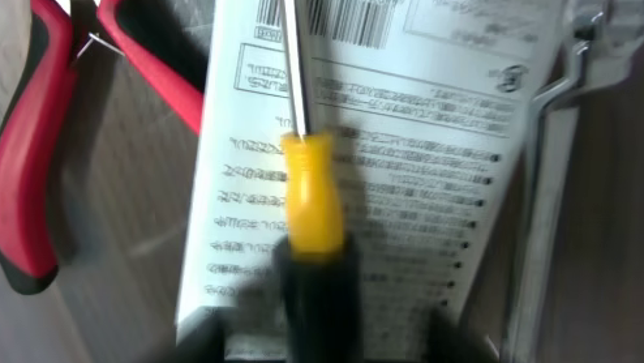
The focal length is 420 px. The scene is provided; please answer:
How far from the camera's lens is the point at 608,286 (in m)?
0.153

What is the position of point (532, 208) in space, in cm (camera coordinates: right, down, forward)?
(6.9, 0.9, 13.8)

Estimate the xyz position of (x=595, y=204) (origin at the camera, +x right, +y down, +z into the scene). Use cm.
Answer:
(9.1, 0.8, 14.1)

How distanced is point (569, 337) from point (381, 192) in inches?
4.61

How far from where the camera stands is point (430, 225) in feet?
0.341

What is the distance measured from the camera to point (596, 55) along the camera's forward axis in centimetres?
11.6

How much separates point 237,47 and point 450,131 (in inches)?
1.91

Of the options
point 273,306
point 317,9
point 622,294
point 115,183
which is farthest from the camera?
point 622,294

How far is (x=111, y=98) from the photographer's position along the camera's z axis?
0.119 metres

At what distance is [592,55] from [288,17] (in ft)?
0.287

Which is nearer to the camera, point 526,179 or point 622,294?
point 526,179

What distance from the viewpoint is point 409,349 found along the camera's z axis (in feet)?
0.383

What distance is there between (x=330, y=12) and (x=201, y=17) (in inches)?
1.92

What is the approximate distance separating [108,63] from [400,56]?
0.081 m

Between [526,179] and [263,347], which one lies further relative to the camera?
[526,179]

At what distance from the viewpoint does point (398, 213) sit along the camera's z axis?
0.100 metres

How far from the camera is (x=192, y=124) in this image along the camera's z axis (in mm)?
112

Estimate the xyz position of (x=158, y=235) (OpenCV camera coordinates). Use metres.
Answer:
(-0.052, 0.017, 0.134)

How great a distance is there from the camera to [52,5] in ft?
0.342

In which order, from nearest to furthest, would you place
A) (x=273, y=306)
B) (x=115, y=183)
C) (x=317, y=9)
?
(x=317, y=9), (x=273, y=306), (x=115, y=183)

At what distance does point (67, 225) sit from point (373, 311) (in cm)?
9.7

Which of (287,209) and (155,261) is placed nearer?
(287,209)

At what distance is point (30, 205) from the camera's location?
11.5 centimetres
